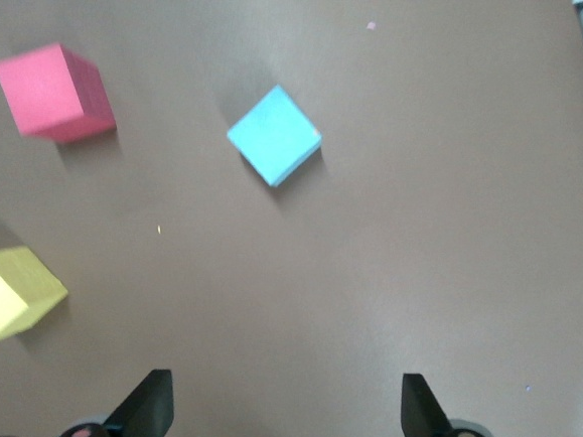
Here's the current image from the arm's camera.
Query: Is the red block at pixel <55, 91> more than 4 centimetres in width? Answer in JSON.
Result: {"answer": true}
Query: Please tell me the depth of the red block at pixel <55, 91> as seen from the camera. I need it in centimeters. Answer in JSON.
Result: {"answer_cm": 32.8}
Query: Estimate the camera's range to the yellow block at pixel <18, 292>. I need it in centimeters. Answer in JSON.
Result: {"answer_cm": 35.4}
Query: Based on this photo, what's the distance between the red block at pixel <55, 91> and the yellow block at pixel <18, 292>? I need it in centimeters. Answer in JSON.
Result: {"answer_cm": 18.3}
